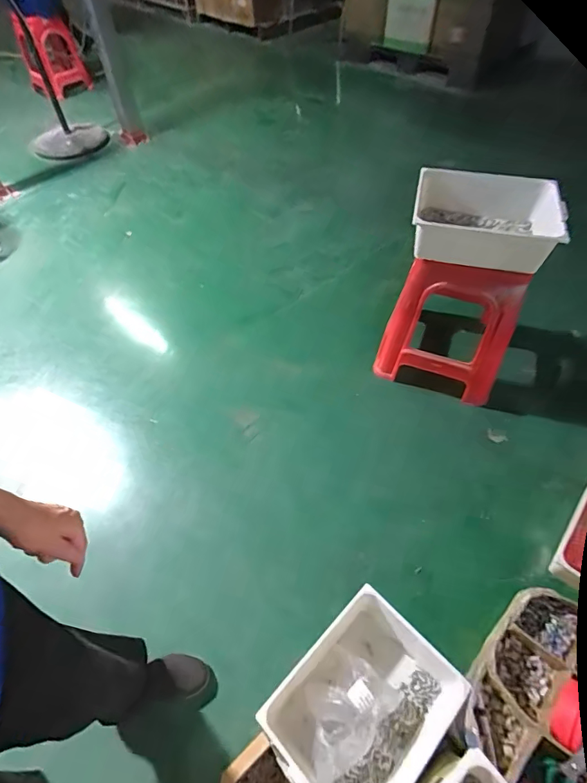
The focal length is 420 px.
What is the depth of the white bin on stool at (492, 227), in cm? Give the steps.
Edges: (412, 216), (569, 233)
Real size parallel to the image plane ≈ 43.9 cm
Size in pixels = sqrt((569 - 412)^2 + (233 - 216)^2) = 158 px
Distance from the camera = focal length * real size / size in pixels = 420 * 43.9 / 158 = 116.7 cm
